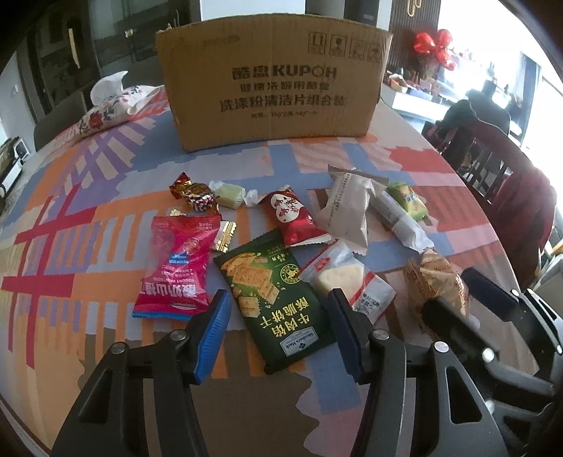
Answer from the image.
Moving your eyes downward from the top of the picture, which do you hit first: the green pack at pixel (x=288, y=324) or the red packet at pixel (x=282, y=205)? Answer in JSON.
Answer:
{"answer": "the red packet"}
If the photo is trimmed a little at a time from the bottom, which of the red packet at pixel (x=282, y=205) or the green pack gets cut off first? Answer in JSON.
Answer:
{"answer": "the green pack"}
